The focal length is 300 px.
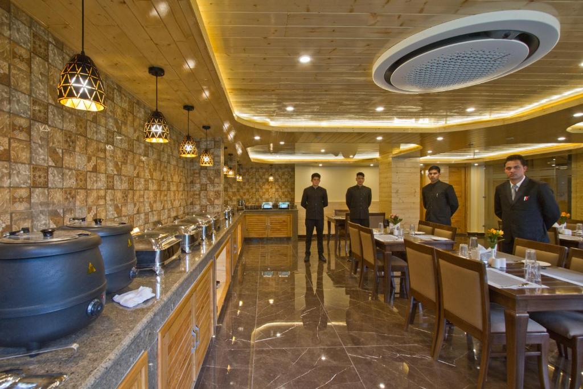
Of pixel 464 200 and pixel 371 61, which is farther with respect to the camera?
pixel 464 200

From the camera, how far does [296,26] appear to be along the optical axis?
2.23 metres

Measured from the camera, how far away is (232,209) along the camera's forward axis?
7133 mm

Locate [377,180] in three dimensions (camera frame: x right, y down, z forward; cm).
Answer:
(322, -51, 1105)

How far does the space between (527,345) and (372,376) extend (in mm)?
1554

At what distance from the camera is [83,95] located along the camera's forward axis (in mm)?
1435

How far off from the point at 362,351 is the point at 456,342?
0.94 metres

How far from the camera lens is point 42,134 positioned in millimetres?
1823

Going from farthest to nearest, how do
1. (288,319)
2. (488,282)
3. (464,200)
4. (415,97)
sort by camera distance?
(464,200)
(415,97)
(288,319)
(488,282)

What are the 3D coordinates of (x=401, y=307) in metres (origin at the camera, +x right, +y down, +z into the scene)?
(1.34, 1.38, 3.61)

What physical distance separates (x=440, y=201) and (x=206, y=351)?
13.4ft

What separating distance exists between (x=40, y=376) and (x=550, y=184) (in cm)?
1096

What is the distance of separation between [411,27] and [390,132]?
3158 mm

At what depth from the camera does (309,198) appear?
627 centimetres

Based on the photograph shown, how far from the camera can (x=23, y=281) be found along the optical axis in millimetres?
870

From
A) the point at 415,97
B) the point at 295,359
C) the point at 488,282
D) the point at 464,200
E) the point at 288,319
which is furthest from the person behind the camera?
the point at 464,200

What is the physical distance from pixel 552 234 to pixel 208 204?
564 cm

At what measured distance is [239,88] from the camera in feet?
11.8

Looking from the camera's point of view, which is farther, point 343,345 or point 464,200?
point 464,200

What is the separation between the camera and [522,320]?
1.82 meters

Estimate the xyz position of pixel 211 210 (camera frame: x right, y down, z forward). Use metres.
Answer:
(-1.48, 0.29, 5.46)

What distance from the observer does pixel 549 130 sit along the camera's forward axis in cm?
497

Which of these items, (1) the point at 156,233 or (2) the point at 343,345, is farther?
(2) the point at 343,345
